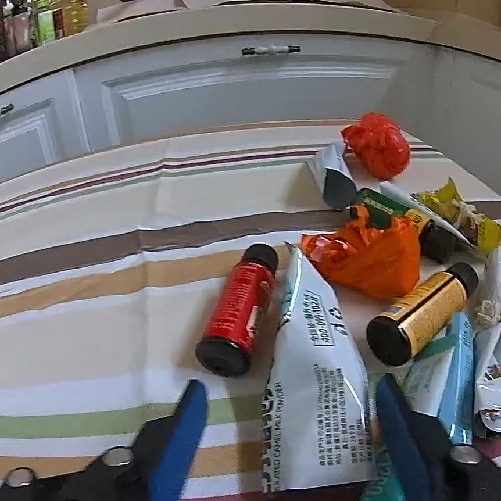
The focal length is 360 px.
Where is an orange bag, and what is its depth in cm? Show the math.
Position in the image: (367, 260)
Endpoints: (307, 234), (419, 266)
Span in pixels = √((419 - 307)² + (266 - 234)²) = 116 px
Real span ≈ 5.8 cm
Distance = focal length × real span / span in pixels = 360 × 5.8 / 116 = 18.0 cm
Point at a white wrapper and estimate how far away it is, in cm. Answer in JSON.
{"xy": [315, 404], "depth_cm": 11.2}
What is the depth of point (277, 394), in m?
0.123
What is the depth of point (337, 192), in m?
0.235
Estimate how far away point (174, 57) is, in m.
0.549
